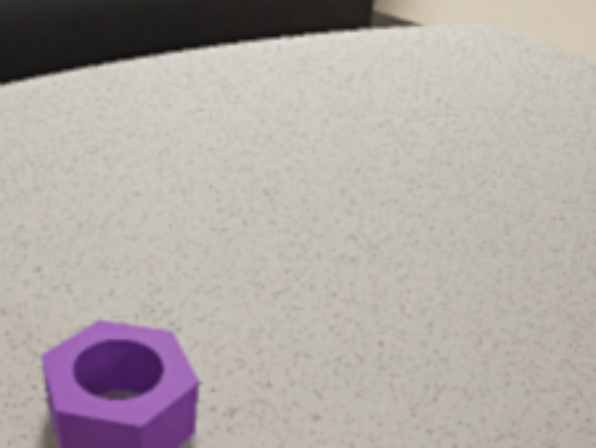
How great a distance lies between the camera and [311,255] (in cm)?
27.3

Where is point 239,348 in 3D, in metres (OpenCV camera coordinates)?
(-0.019, 0.041, 0.215)

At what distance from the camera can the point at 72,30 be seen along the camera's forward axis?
66.0cm

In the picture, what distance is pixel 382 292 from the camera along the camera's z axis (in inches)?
10.09

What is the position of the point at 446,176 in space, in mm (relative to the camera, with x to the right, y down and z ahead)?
(83, -27, 368)

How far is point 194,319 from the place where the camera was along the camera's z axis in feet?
0.739

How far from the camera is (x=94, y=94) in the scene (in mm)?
416

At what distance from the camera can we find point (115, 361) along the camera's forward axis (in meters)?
0.183

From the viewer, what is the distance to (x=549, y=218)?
34.2 cm

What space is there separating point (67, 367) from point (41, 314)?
0.056 meters

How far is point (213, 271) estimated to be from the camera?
253 millimetres
